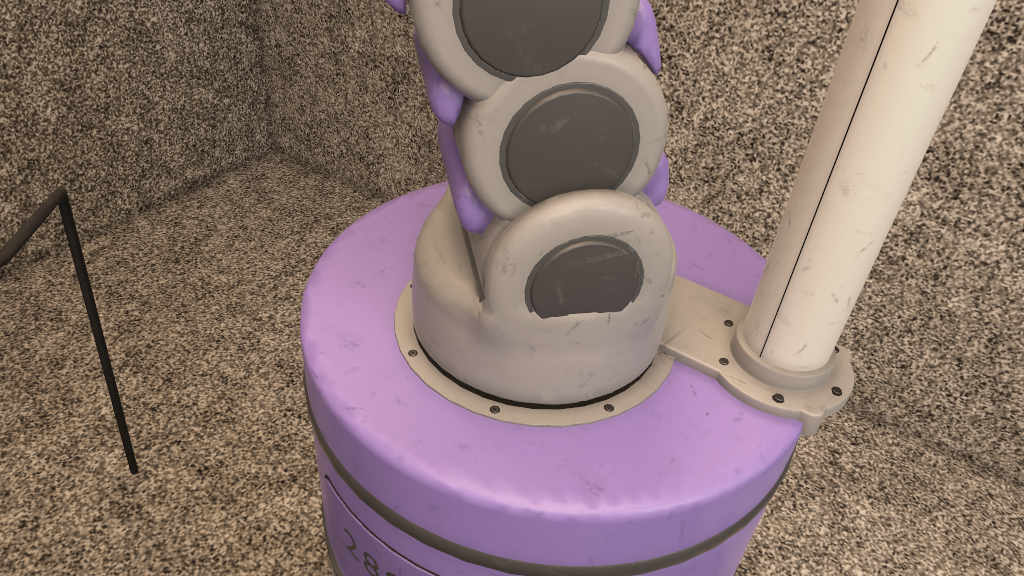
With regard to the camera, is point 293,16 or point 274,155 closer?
point 293,16

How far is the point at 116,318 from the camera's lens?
6.643 feet

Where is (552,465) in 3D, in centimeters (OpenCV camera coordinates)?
(2.1, 9.3, 38.6)

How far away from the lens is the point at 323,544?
5.047 feet

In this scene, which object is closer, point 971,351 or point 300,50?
point 971,351

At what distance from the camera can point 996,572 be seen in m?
1.61

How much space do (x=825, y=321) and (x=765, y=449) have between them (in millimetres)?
77

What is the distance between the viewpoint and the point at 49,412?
1754mm

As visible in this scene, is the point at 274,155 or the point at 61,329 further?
the point at 274,155

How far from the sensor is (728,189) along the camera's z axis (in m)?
1.86

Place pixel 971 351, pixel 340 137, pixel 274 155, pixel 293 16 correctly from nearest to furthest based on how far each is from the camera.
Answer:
1. pixel 971 351
2. pixel 293 16
3. pixel 340 137
4. pixel 274 155

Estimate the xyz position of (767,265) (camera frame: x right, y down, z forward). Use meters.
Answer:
(0.144, -0.013, 0.418)

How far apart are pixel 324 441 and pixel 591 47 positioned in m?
0.28

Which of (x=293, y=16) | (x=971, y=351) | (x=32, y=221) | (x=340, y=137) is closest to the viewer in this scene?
(x=32, y=221)

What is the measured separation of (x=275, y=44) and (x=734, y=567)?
2.46 metres

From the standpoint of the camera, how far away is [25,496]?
157.3cm

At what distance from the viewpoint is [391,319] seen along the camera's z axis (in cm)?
46.7

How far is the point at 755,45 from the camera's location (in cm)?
165.2

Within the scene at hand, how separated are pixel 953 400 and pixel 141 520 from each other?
74.08 inches

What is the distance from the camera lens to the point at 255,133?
2.70 m

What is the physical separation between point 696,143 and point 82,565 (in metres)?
1.64

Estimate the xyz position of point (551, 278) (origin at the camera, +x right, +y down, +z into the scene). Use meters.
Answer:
(0.019, -0.005, 0.358)

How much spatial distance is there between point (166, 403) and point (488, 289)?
1.68 m
